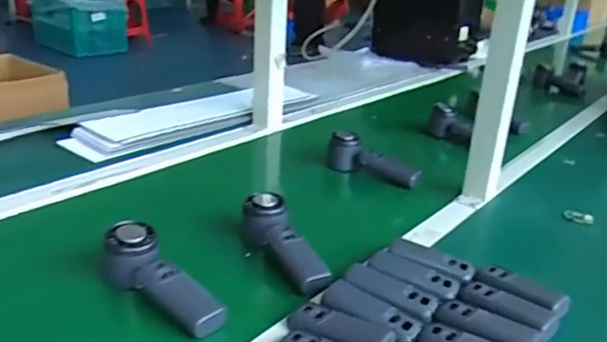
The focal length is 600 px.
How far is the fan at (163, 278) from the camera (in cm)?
61.4
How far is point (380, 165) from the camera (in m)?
0.96
